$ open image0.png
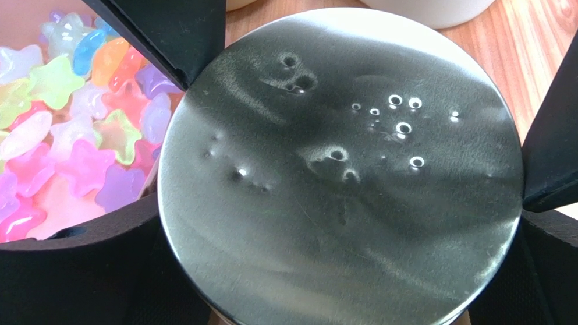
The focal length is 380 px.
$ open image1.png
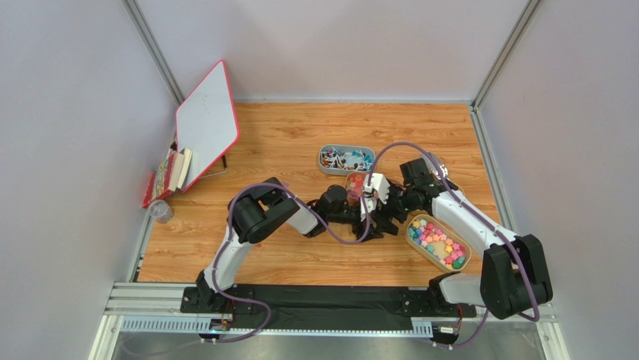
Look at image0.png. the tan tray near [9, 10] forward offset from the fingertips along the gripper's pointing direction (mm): 62
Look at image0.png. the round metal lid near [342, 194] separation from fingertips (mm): 73
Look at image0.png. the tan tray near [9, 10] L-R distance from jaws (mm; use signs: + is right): -149
